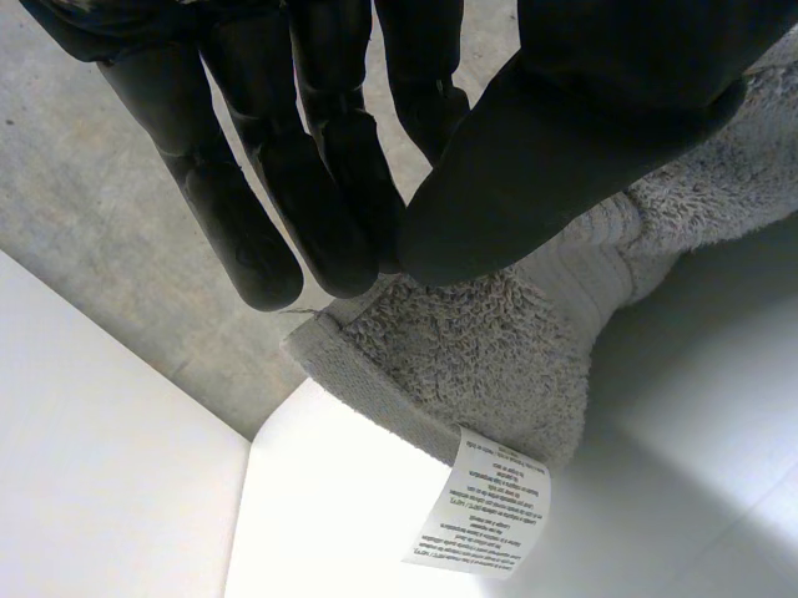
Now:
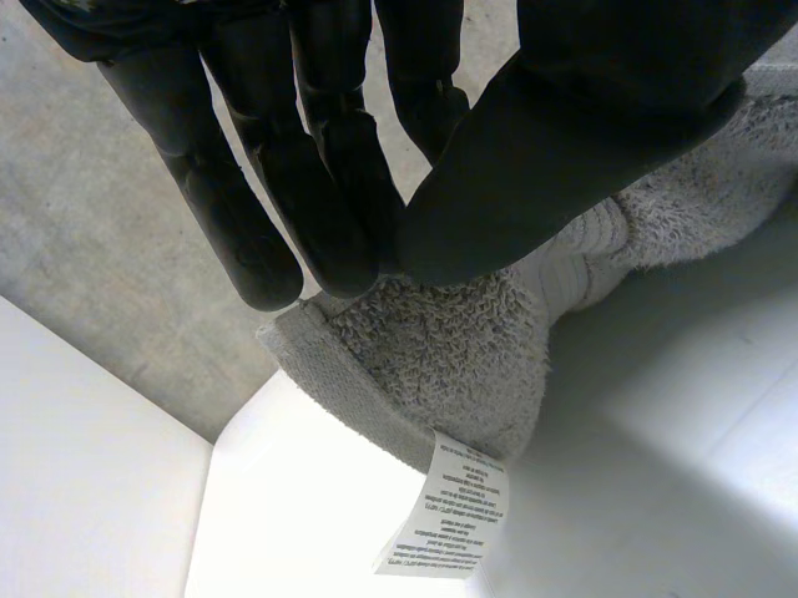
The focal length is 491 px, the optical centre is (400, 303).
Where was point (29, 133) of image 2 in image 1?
[83, 135]
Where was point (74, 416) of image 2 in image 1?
[120, 409]
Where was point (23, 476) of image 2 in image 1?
[74, 465]
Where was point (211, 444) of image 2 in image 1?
[249, 441]
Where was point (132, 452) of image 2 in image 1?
[175, 447]
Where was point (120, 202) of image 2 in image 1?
[166, 201]
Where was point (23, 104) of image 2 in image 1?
[79, 106]
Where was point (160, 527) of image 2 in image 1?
[201, 521]
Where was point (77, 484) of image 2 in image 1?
[124, 475]
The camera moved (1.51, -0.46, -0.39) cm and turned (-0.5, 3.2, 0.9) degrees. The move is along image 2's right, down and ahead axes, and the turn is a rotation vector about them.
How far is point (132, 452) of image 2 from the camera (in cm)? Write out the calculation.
In image 1: (175, 447)
Lens distortion: small
Without the rotation = (175, 447) rotated by (0.5, -3.2, -0.9) degrees = (144, 450)
Disparity in x = 144 − 132 = 12 px
Pixels from centre = 144 − 400 = -256 px
Depth = (focal length × move right − pixels from centre × move ahead) / disparity = (491 × 1.51 − (-256) × (-0.39)) / 12 = (741.41 − 99.84) / 12 = 641.57 / 12 = 53.5 cm
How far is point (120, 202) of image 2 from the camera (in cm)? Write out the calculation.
In image 1: (166, 201)
Lens distortion: small
Without the rotation = (166, 201) rotated by (0.5, -3.2, -0.9) degrees = (129, 198)
Disparity in x = 129 − 120 = 9 px, too small to triangulate
Depth ≈ 59.3 cm
